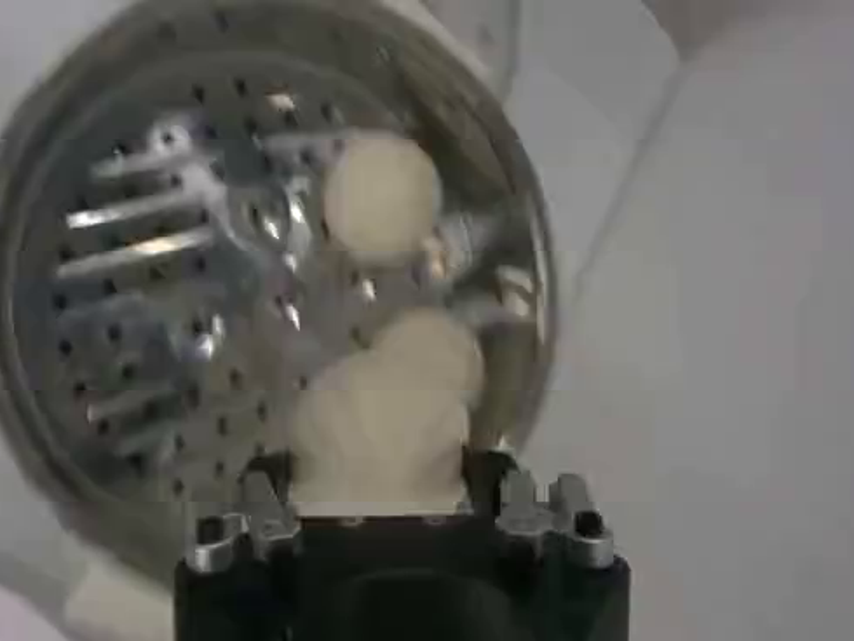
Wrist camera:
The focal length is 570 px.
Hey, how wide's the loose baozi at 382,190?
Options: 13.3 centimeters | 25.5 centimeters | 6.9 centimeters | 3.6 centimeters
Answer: 6.9 centimeters
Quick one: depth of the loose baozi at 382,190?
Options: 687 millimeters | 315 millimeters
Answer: 315 millimeters
